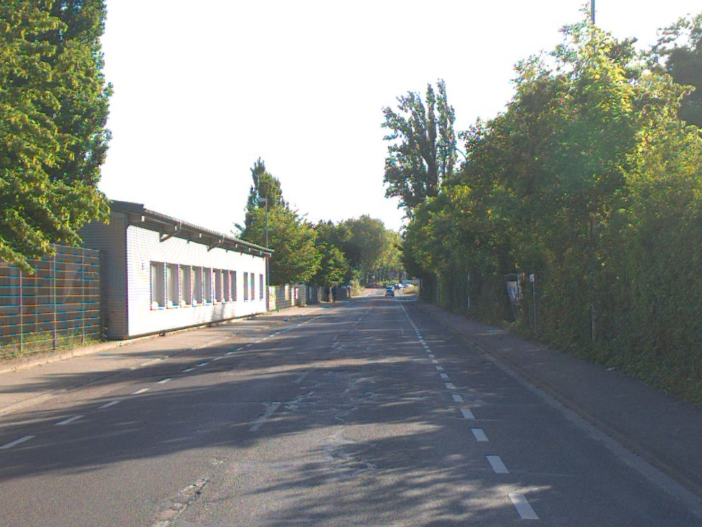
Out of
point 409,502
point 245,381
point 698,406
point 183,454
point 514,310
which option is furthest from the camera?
point 514,310

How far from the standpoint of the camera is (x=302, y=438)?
11240 mm

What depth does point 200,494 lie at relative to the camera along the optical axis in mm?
8337

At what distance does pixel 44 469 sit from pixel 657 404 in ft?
25.0

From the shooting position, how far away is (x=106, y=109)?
96.1 feet

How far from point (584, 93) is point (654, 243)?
5862 mm

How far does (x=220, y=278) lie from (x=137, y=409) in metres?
36.0

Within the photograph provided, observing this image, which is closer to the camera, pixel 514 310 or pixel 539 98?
pixel 539 98

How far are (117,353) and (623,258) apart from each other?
1287cm

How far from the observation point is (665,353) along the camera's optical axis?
1751cm

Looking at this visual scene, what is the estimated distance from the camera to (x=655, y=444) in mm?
10538

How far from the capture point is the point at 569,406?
14378mm

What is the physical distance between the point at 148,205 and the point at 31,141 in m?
12.7

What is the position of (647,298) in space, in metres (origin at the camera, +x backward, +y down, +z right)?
(-18.26, 0.56, 4.93)

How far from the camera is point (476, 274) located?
2073 inches

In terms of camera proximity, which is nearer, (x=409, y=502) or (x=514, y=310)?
(x=409, y=502)

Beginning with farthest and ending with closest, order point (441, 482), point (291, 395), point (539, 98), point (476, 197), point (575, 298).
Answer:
point (476, 197), point (575, 298), point (539, 98), point (291, 395), point (441, 482)

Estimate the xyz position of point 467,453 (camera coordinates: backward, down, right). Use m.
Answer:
(-10.24, 1.67, 1.08)

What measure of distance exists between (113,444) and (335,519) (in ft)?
14.9

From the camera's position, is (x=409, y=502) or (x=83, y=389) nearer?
(x=409, y=502)

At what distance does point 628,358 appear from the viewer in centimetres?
1981

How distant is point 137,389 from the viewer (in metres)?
17.8

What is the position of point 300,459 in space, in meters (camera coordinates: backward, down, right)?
(-9.90, 1.66, -0.45)
